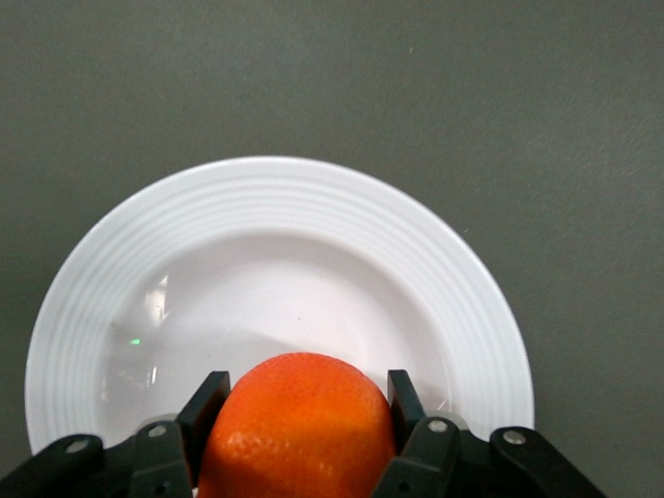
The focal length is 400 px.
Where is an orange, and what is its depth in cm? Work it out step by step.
Position in the image: (303, 427)
Endpoints: (214, 425), (391, 425)
Size in the image = 391 - 214 = 177 px
Real size ≈ 5.4 cm
Depth = focal length · real size / size in the image = 400 · 5.4 / 177 = 12.2 cm
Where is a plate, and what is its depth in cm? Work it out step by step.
Position in the image: (241, 261)
Endpoints: (41, 306), (501, 294)
Size in the image = √((501 - 41)² + (306 - 294)²) = 460 px
Real size ≈ 19.6 cm
Depth = focal length · real size / size in the image = 400 · 19.6 / 460 = 17.0 cm
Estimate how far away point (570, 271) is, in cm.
19.1
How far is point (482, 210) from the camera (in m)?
0.191
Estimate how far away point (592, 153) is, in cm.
18.5
